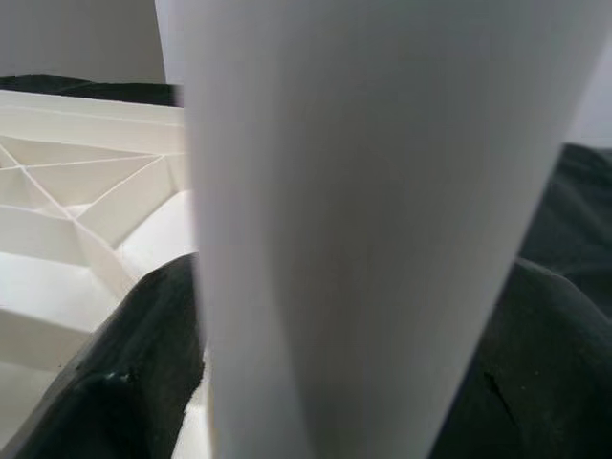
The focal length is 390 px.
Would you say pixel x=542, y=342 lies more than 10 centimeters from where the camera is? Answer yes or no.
No.
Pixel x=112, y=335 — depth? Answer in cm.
I'd say 6.2 centimeters.
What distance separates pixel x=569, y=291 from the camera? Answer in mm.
That's 68 millimeters.
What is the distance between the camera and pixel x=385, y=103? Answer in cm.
4.9 centimeters from the camera.
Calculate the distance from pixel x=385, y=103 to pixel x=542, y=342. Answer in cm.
My estimate is 5.0 centimeters.
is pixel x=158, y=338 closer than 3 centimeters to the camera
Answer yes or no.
No.
